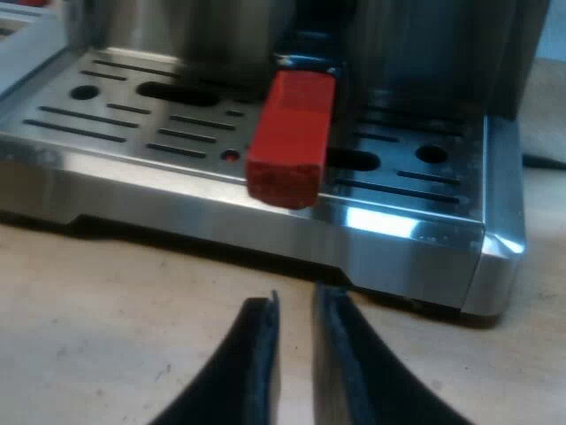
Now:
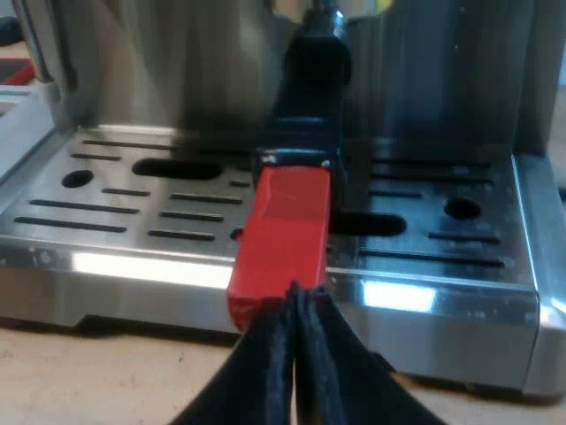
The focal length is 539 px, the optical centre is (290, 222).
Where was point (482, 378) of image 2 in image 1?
[428, 299]
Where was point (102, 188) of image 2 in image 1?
[106, 103]
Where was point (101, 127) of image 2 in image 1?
[110, 50]
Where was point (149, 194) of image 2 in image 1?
[149, 113]
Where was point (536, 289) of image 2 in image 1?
[483, 222]
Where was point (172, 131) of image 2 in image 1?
[176, 61]
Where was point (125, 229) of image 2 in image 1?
[124, 140]
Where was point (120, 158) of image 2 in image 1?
[126, 79]
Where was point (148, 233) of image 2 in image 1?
[146, 145]
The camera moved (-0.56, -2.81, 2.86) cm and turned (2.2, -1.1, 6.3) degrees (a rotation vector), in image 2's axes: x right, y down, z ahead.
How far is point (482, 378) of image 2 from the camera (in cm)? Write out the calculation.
Match in image 1: (428, 299)
Lens distortion: small
Corrected for the turn = (428, 299) rotated by (-2.2, 1.1, -6.3) degrees = (449, 304)
Disparity in y = 304 - 378 = -74 px
Pixels from centre = 304 - 222 = 82 px
Depth = (focal length * move down - pixels from centre * move ahead) / disparity = (539 * (-2.81) - 82 * 2.86) / (-74) = (-1514.59 - 234.52) / (-74) = -1749.11 / (-74) = 23.6 cm
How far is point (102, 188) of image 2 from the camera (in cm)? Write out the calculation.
Match in image 1: (106, 103)
Lens distortion: small
Corrected for the turn = (106, 103) rotated by (-2.2, 1.1, -6.3) degrees = (108, 145)
Disparity in y = 145 - 188 = -43 px
Pixels from centre = 145 - 222 = -77 px
Depth = (focal length * move down - pixels from centre * move ahead) / disparity = (539 * (-2.81) - (-77) * 2.86) / (-43) = (-1514.59 - (-220.22)) / (-43) = -1294.37 / (-43) = 30.1 cm
